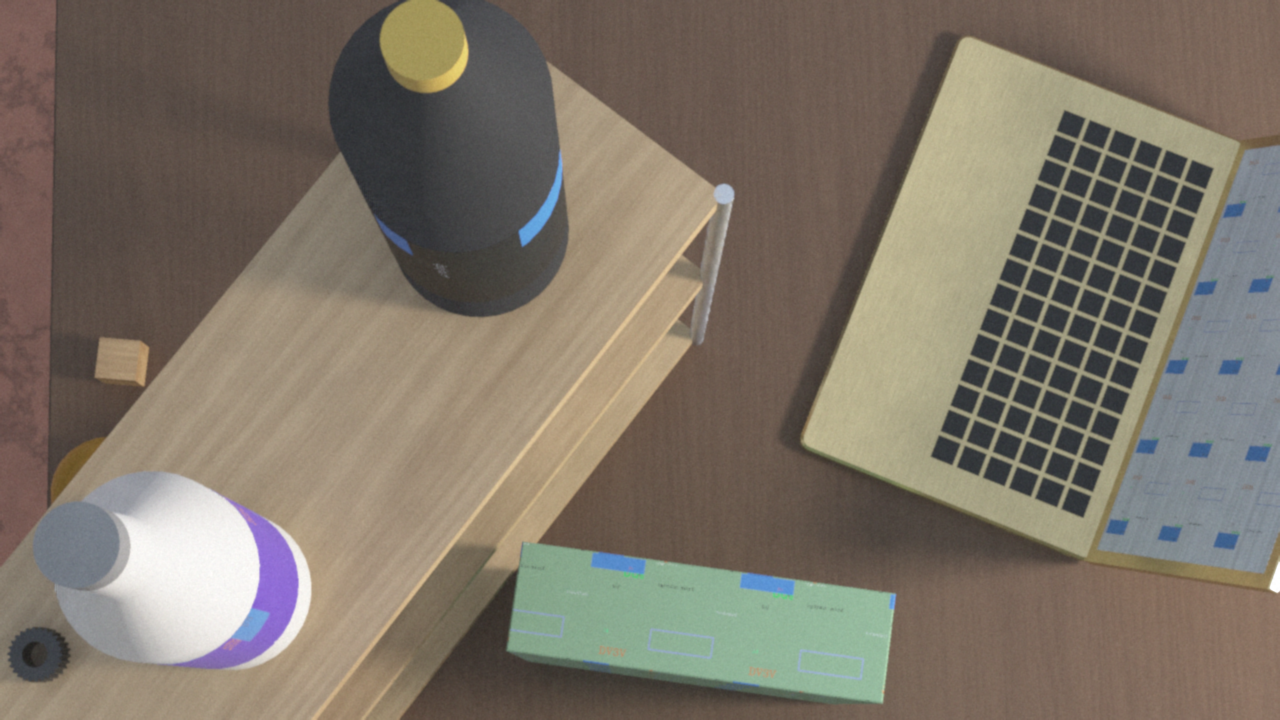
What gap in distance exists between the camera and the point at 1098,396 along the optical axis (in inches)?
58.33

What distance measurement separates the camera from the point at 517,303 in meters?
1.05

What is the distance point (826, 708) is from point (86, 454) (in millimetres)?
520

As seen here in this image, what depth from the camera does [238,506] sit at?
926 millimetres

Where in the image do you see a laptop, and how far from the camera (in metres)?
(1073,327), 1.489 metres

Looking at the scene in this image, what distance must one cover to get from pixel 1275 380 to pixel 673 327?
39.7 cm

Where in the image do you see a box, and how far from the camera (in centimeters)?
(700, 625), 118.6 centimeters

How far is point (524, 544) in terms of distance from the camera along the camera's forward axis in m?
1.19

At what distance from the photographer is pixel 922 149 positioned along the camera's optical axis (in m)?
1.51

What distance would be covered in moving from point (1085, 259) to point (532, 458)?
1.501 ft

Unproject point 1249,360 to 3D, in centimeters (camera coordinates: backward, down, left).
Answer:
(-139.6, 0.0, -39.3)

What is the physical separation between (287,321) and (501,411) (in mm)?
115

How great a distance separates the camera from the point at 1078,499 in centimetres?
147.0

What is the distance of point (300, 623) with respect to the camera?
1.03 m

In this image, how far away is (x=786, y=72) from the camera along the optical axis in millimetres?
1530

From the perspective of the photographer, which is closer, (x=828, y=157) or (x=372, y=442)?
(x=372, y=442)

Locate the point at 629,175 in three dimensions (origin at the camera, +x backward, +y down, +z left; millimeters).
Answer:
(-1079, -92, 5)

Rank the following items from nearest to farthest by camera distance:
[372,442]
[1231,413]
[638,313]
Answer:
[372,442] < [638,313] < [1231,413]

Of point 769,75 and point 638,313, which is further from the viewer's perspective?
point 769,75
